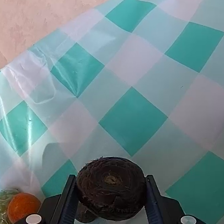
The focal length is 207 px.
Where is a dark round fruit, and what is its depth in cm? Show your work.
Location: (111, 189)
Edge pixels: (77, 189), (146, 189)
Apparent span = 146 - 77 = 69 px
True span: about 3.7 cm
Depth = focal length * true span / apparent span = 207 * 3.7 / 69 = 11.1 cm
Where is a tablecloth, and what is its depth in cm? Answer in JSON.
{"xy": [210, 82], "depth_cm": 18.1}
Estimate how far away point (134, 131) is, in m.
0.218
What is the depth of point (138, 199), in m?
0.101
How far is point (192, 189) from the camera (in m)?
0.155
